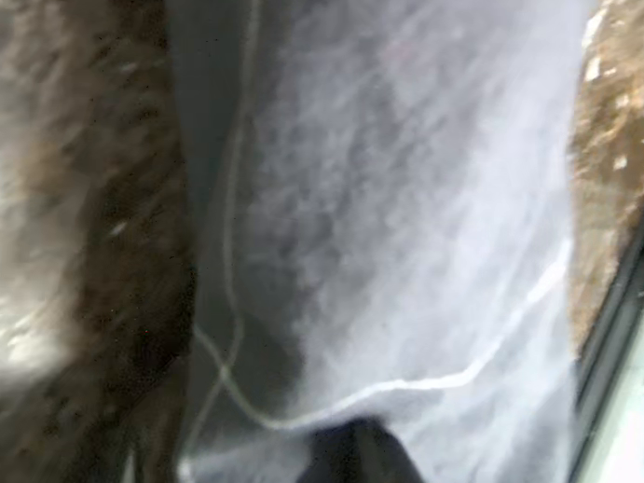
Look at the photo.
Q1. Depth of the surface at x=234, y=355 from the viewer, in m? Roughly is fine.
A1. 0.09 m

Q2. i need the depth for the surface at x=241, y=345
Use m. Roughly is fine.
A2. 0.09 m

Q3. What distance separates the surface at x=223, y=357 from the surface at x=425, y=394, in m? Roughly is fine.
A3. 0.04 m

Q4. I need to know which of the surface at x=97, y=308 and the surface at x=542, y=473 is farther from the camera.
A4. The surface at x=542, y=473

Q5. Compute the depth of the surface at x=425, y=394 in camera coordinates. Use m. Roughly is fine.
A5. 0.11 m

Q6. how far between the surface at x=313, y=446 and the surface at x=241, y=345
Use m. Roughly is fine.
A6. 0.02 m

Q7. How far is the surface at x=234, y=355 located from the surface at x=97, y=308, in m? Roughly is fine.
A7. 0.02 m

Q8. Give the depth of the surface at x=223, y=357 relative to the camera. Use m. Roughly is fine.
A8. 0.10 m

